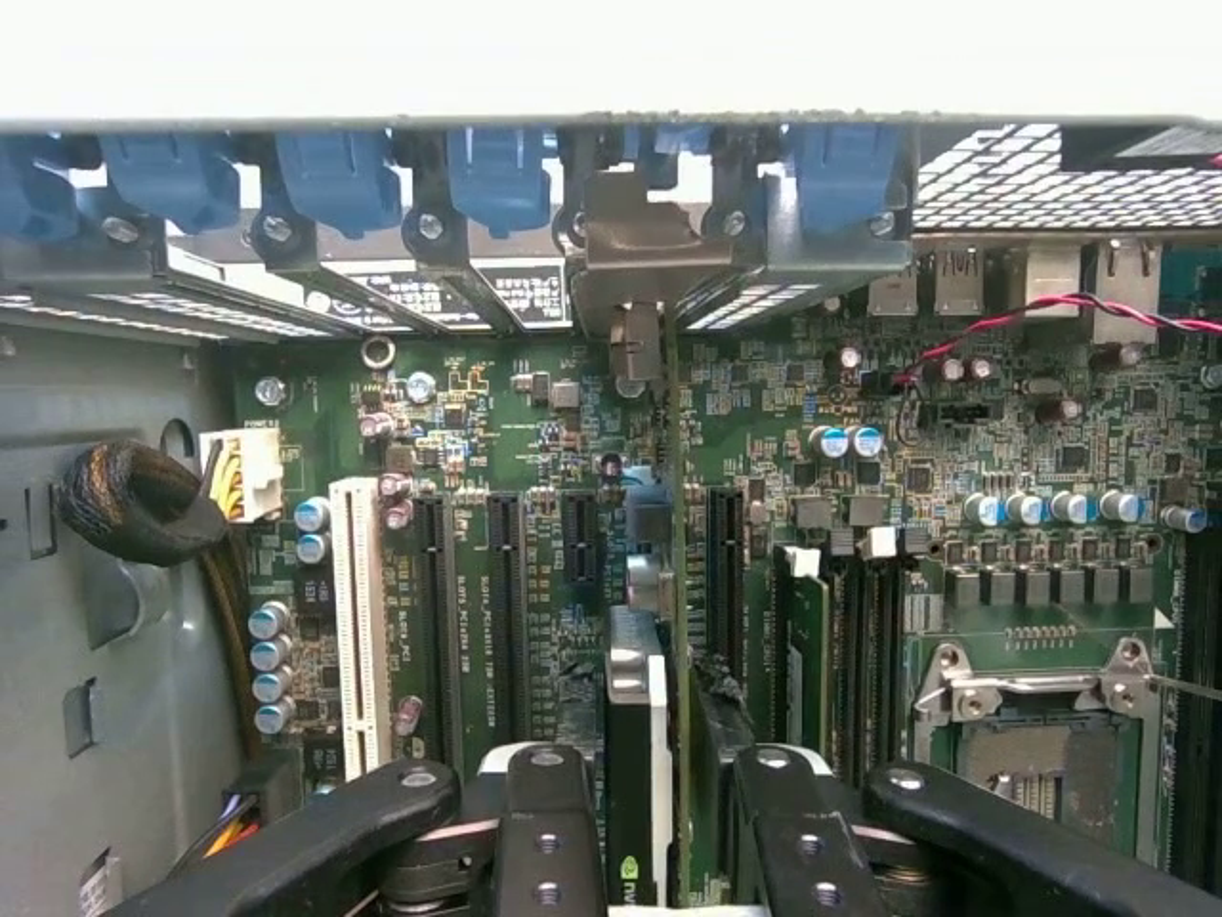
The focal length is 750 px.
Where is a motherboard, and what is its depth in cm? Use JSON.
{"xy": [927, 568], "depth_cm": 21.9}
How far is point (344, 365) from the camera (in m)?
0.21
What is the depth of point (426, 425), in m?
0.21
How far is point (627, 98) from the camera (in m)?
0.06
